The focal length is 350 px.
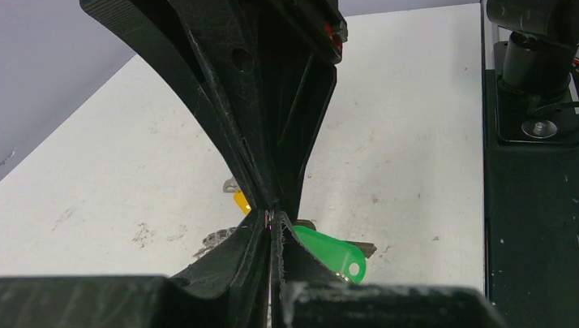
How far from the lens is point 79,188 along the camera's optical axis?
0.495 meters

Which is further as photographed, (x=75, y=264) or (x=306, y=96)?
(x=75, y=264)

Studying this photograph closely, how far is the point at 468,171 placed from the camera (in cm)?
35.6

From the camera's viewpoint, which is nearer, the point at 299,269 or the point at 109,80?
the point at 299,269

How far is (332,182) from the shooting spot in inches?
15.31

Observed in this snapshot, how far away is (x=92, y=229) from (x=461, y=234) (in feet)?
1.365

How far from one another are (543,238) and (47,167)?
66.1cm

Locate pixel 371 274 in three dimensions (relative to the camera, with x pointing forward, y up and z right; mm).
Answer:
(303, -96, 71)

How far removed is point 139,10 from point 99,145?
51.8 cm

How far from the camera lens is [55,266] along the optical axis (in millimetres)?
398

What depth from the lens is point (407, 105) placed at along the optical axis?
45.1 centimetres

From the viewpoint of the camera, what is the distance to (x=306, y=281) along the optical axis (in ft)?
0.247

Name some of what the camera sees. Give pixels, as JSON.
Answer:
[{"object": "yellow key", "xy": [242, 200]}]

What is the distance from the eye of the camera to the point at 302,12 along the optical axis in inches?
5.53

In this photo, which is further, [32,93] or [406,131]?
[32,93]

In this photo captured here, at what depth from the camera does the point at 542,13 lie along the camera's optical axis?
31.5 centimetres

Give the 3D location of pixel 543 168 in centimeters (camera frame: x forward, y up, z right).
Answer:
(33.7, -0.4, 24.3)

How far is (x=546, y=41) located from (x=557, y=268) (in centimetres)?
21.7
